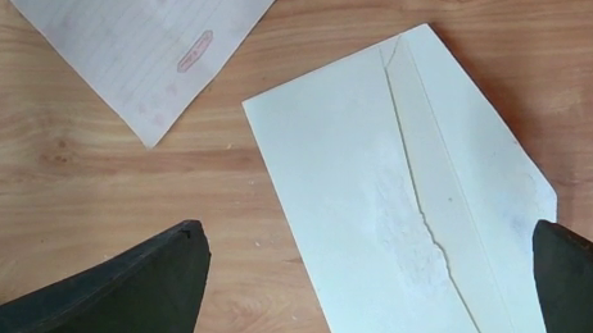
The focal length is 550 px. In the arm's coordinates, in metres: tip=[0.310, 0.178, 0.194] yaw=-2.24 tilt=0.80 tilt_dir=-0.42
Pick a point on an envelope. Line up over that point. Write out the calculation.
Envelope: at (413, 191)
Going straight down, the gripper lands at: (438, 165)
Error right in the image ≈ -0.015 m
Error up in the image ≈ -0.015 m
Image right, in the arm's axes = (cos(yaw), sin(yaw)) = (cos(-2.24), sin(-2.24)) = (-0.620, -0.784)
Image up, in the arm's axes = (-sin(yaw), cos(yaw)) = (0.784, -0.620)
Move = error right × image right + error up × image up = -0.015 × (-0.620, -0.784) + (-0.015) × (0.784, -0.620) = (-0.002, 0.021) m
Target = tip + move = (0.310, 0.178) + (-0.002, 0.021) = (0.308, 0.199) m
Distance to move = √((-0.002)² + 0.021²) = 0.021 m
Lined up before the move (within 0.02 m)? 0.021 ≥ 0.02, so no
